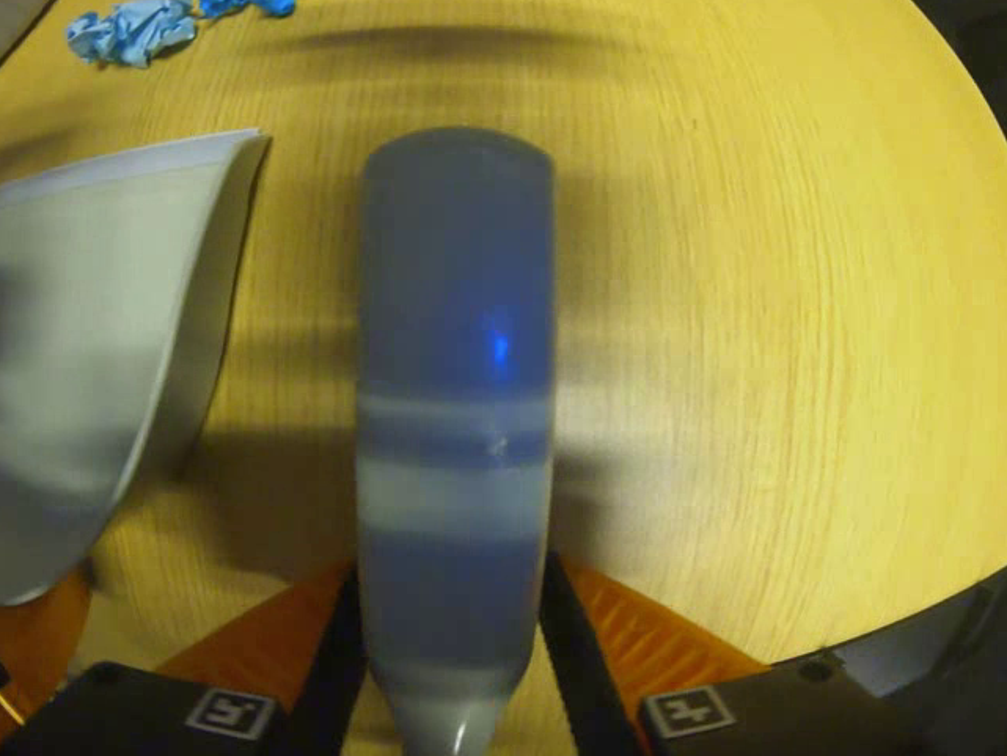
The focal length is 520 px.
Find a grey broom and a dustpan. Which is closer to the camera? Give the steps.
Grey broom: pixel (456, 337), depth: about 8.1 cm
Dustpan: pixel (36, 352), depth: about 13.7 cm
Comparison: 8.1 < 13.7
Closer to the camera: grey broom
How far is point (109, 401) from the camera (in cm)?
13.8
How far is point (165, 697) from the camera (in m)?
0.068
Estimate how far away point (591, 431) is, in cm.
12.8
